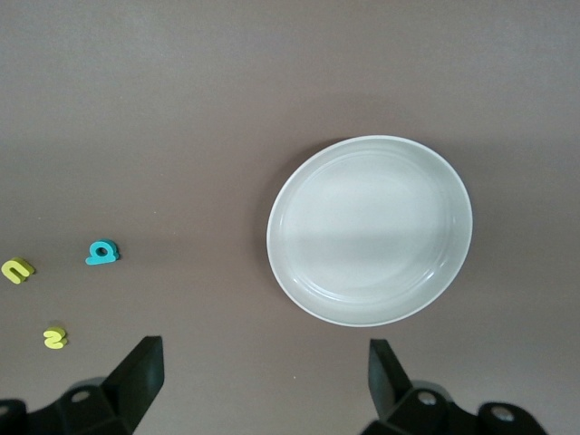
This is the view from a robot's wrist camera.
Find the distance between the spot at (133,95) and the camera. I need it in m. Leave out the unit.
0.314
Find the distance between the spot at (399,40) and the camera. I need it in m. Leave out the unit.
0.302
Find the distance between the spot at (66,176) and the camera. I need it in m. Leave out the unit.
0.338
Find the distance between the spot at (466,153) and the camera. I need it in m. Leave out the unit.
0.336
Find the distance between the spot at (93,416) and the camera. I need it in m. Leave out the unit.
0.097
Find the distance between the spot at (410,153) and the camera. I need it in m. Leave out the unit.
0.318
